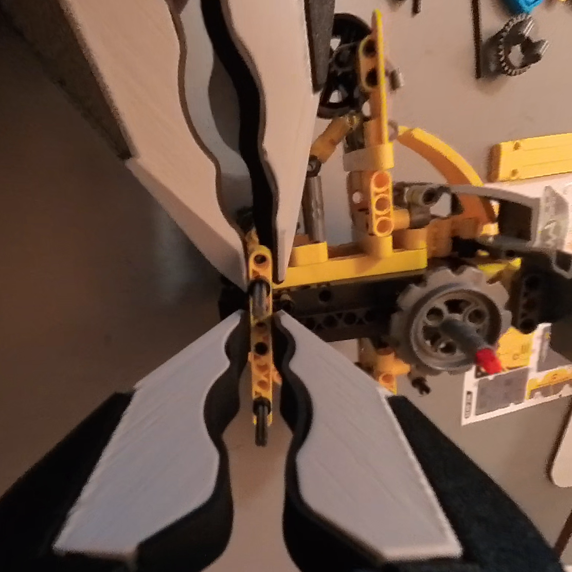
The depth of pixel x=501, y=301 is 154 mm.
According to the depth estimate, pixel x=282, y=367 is 122 mm from the camera.
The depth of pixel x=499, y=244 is 164 mm.
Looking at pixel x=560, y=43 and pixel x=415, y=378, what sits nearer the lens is pixel x=415, y=378.
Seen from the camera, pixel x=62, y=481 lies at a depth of 67 mm.
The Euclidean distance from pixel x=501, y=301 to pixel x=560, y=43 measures 232 mm.
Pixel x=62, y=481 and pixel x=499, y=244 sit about 161 mm from each other.
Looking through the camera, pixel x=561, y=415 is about 386 mm away.
